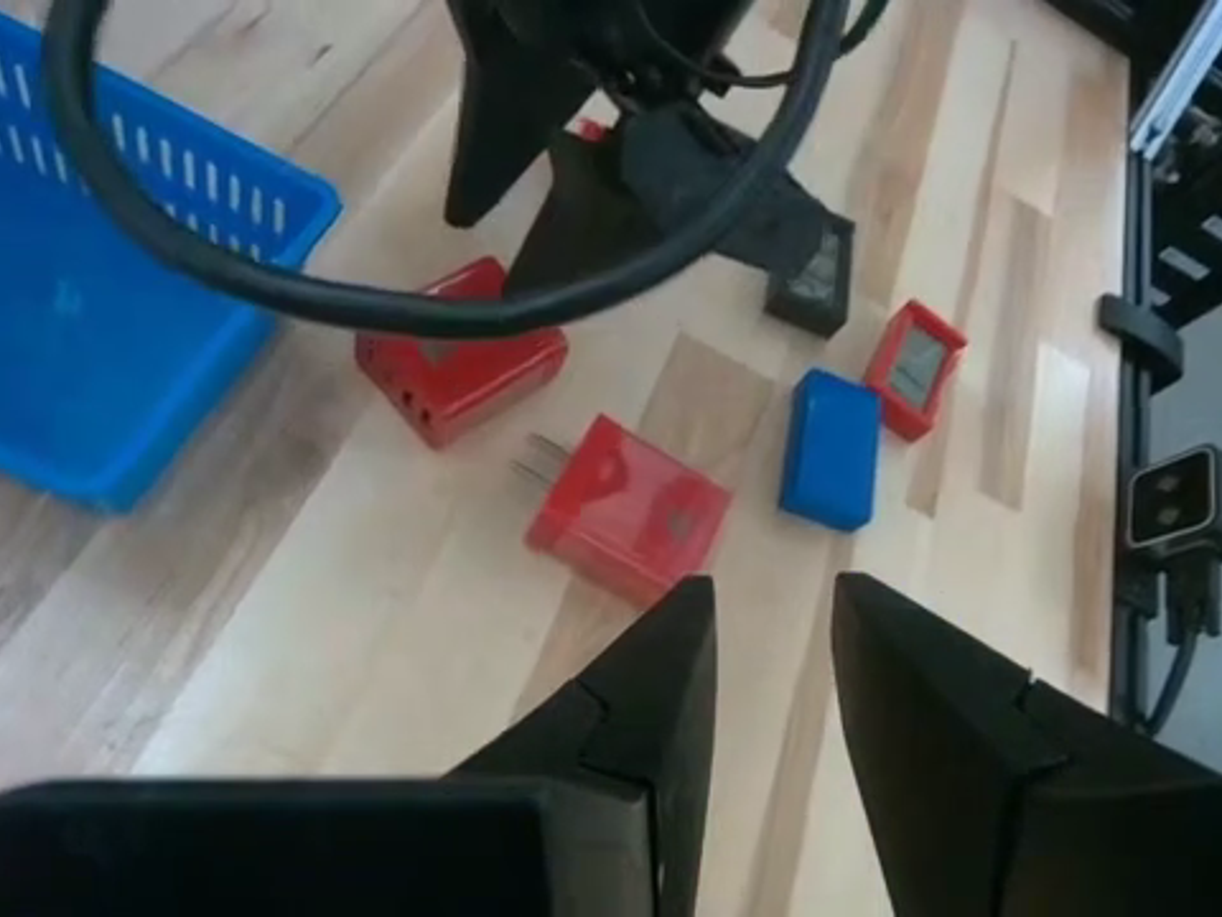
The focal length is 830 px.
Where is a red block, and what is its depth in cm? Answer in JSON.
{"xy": [632, 518], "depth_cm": 27.8}
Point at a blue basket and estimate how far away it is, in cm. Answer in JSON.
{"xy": [72, 355], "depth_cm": 25.1}
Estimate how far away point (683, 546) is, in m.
0.282
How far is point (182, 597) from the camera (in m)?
0.239
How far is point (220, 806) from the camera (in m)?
0.035
